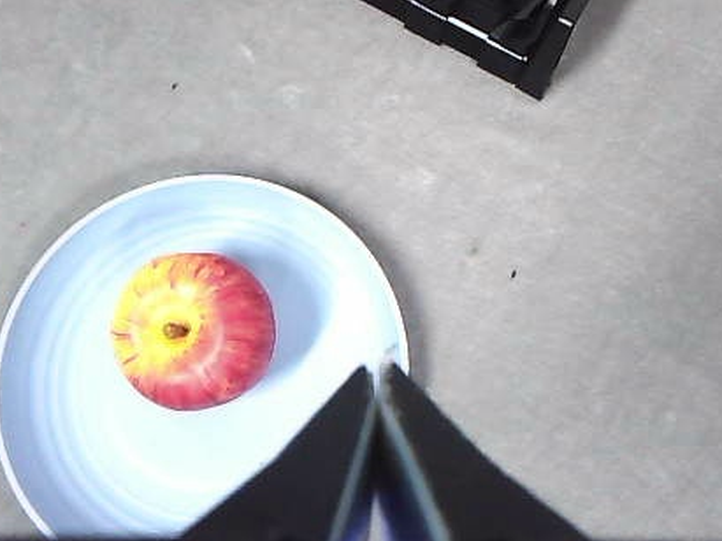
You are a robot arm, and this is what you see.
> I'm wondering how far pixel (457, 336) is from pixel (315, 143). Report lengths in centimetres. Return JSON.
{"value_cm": 13.2}
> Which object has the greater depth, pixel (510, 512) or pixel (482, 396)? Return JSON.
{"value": "pixel (482, 396)"}
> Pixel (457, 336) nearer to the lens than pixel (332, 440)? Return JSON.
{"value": false}
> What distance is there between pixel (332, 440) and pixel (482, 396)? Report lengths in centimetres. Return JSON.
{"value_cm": 31.5}
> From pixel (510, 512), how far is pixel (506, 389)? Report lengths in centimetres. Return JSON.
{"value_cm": 32.9}
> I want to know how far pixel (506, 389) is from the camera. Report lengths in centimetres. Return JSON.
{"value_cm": 40.6}
